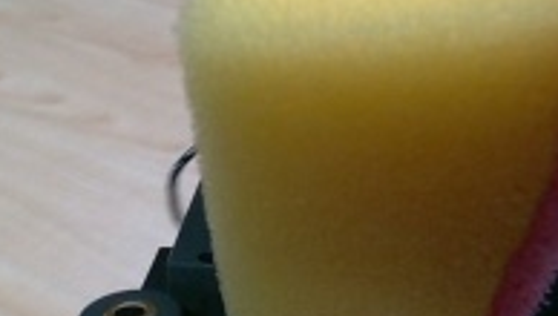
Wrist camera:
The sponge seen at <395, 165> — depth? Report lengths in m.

Approx. 0.040 metres

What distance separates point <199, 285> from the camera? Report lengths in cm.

Approx. 7.7 centimetres

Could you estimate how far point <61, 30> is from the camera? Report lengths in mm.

Approx. 407 millimetres

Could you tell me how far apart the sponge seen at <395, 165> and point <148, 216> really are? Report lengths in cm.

Approx. 25.0 centimetres

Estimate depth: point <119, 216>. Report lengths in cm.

Approx. 28.2 centimetres

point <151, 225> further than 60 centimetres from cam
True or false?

False

